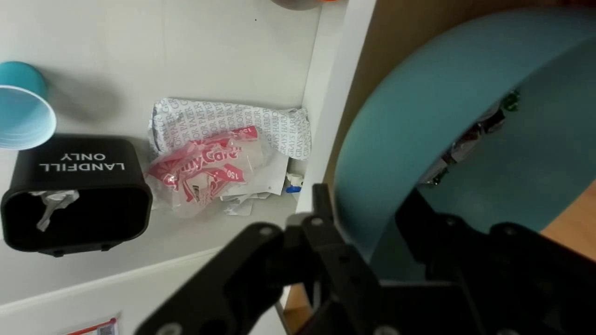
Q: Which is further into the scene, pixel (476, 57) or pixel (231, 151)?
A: pixel (231, 151)
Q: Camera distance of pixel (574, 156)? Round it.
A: 21cm
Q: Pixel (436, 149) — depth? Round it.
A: 11cm
